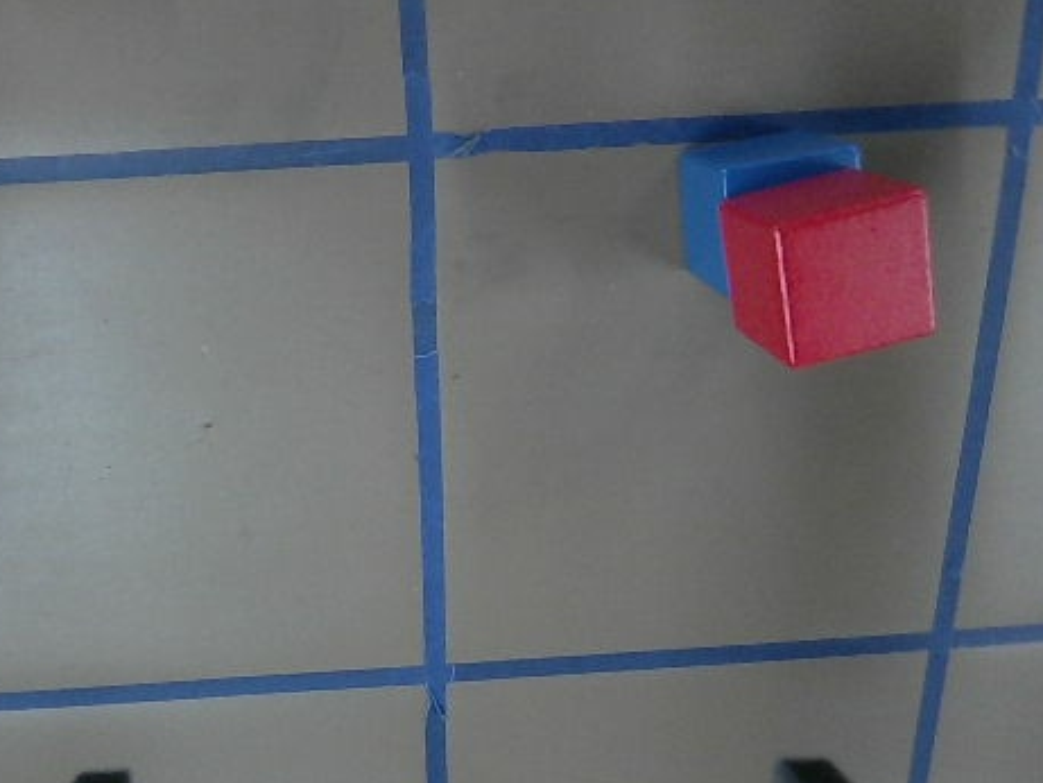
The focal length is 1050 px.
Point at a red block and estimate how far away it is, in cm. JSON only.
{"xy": [829, 252], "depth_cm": 32.5}
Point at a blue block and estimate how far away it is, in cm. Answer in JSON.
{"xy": [729, 170], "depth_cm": 36.3}
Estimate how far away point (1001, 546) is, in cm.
47.3
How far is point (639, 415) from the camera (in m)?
0.445
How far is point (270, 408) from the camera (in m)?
0.438
